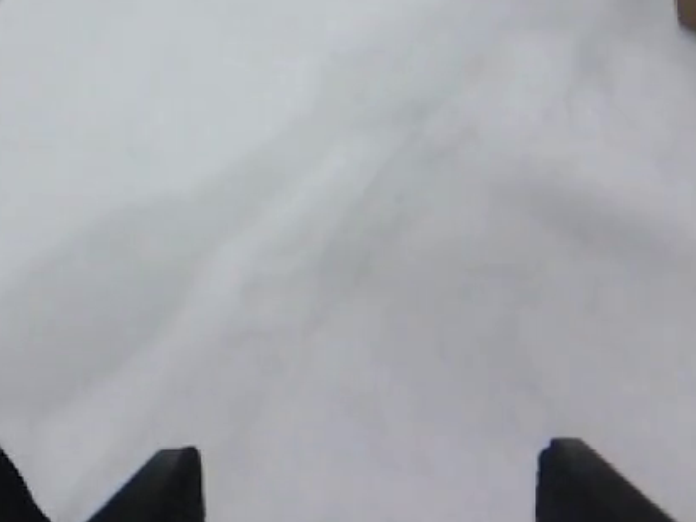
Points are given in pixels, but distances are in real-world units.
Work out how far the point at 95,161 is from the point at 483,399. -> Just about 31.5 centimeters.
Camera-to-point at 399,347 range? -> Estimated at 40.7 centimeters.
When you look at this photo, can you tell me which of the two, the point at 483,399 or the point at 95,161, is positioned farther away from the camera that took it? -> The point at 95,161, I'd say.
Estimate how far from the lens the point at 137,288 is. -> The depth is 48.9 centimeters.
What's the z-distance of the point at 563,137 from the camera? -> Approximately 42.2 centimeters.
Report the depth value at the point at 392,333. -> About 41.2 centimeters.
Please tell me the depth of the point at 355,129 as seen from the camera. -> 47.7 centimeters or so.
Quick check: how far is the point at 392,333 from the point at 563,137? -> They're about 13.3 centimeters apart.
